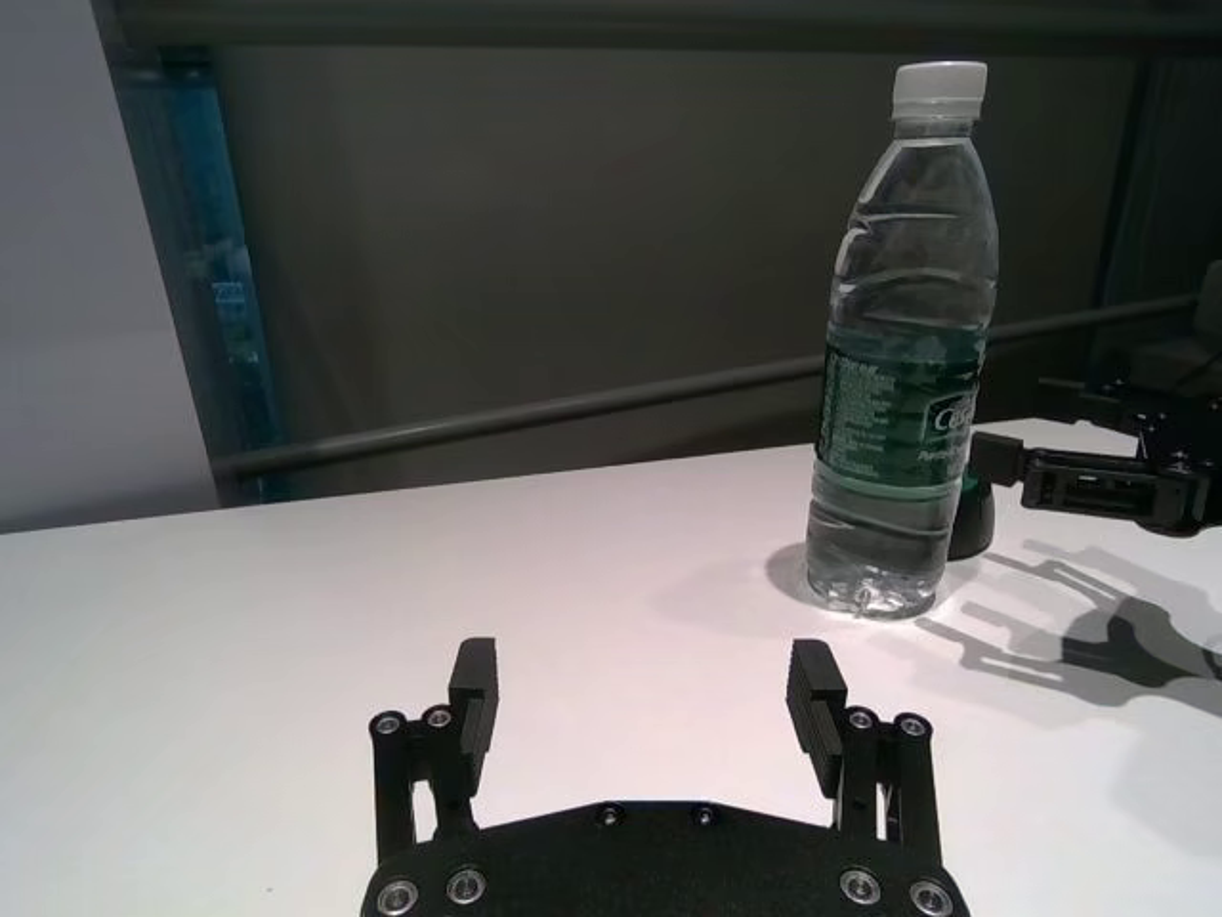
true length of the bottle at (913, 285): 22.2 centimeters
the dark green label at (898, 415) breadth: 5.7 centimeters
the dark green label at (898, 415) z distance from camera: 29.6 centimeters
